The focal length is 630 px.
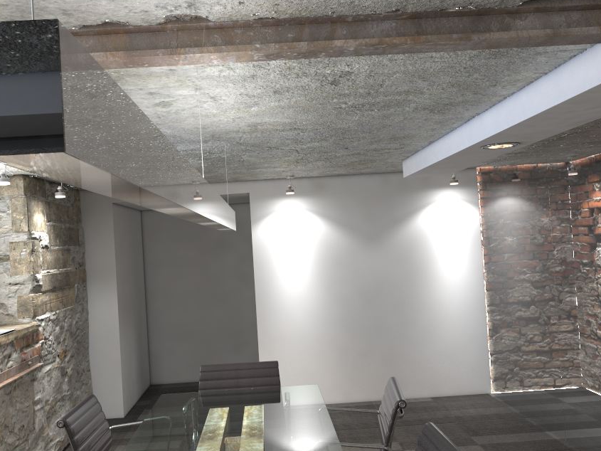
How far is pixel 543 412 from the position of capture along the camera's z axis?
193 inches

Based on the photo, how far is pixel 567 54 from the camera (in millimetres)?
2282

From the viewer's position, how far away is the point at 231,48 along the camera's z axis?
1.70m

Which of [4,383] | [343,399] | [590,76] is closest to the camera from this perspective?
[590,76]

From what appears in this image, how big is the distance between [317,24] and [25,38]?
4.34 feet

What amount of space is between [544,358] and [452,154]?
1966mm

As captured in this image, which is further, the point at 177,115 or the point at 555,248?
the point at 555,248

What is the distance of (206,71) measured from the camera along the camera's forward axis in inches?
85.8

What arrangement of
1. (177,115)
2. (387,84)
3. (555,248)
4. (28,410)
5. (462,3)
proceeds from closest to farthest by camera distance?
1. (462,3)
2. (387,84)
3. (177,115)
4. (28,410)
5. (555,248)

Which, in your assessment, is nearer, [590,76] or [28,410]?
[590,76]

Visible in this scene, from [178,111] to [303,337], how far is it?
141 inches

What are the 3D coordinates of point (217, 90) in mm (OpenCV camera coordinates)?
(-325, -526, 2456)

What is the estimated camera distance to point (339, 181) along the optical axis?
6.01 metres

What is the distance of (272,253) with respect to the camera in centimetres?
595

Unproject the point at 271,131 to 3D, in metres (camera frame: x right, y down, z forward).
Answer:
(-0.16, -0.51, 3.45)

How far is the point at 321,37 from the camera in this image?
5.74 ft

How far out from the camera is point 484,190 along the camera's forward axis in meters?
5.90

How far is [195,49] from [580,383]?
3.72 metres

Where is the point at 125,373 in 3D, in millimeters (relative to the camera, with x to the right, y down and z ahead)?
(-1682, 1425, 5999)

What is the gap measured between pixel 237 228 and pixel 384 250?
2.01 metres

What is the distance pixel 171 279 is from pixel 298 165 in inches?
113

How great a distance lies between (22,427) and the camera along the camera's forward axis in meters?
4.11

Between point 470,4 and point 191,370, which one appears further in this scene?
point 191,370
